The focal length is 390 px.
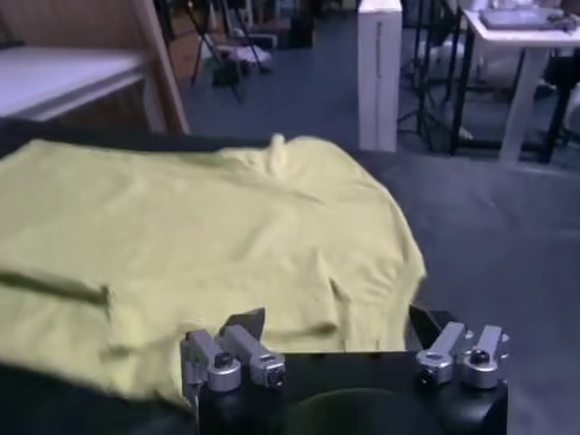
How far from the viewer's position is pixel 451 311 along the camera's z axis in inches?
11.53

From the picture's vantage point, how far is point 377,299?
309 mm

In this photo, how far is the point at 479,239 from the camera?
1.173ft

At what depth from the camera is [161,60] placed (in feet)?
3.72

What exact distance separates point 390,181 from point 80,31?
1526mm

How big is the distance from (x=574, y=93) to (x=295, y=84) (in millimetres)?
2194

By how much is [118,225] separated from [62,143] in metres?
0.29

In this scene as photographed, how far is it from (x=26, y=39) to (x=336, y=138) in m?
1.63

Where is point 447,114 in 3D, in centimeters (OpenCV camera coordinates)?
(111.9, -73.5, 269.4)

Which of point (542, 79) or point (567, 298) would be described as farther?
point (542, 79)

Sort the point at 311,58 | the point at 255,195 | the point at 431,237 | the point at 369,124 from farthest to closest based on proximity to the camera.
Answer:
the point at 311,58
the point at 369,124
the point at 255,195
the point at 431,237

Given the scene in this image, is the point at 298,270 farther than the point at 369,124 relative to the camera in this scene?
No

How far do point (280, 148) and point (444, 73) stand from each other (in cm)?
327.3

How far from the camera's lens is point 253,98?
3.33m

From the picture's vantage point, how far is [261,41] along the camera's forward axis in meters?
4.86

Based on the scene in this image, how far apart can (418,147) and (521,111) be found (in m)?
1.06

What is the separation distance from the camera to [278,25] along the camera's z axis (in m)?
5.28

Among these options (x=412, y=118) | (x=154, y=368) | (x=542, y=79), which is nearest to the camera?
(x=154, y=368)

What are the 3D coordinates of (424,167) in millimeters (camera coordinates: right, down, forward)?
(170, -63, 480)

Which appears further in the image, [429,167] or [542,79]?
[542,79]

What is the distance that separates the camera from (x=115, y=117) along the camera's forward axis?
1572mm

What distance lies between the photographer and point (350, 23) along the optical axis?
19.680ft

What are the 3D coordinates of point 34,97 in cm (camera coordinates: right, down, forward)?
(-56.8, -26.8, 91.4)
